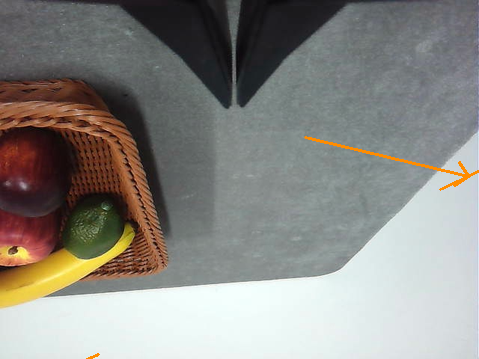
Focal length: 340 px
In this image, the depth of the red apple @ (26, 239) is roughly 29.9cm.
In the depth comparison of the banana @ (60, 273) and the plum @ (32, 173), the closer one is the plum.
